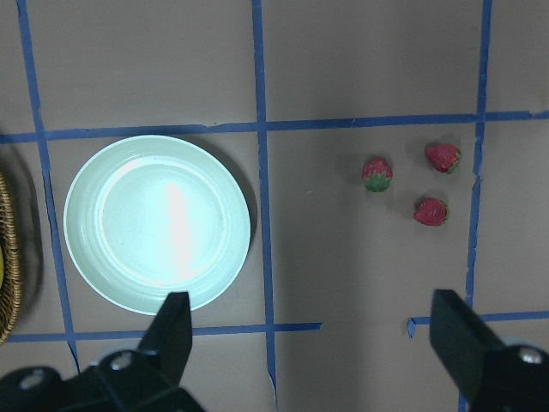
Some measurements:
I want to know how far the point at x=389, y=317 is from the camera. Spell it out. Forty-eight centimetres
How long would a straight line from the point at x=407, y=297 to the point at x=96, y=130 be? Spell it out. Forty centimetres
Out of the point at x=407, y=297 and the point at x=129, y=27, which is closer in? The point at x=129, y=27
So how far away from us is the point at x=96, y=130 in this picture? Spell it out. Forty-three centimetres
Say the depth of the point at x=531, y=101. Spell it out. Forty-three centimetres
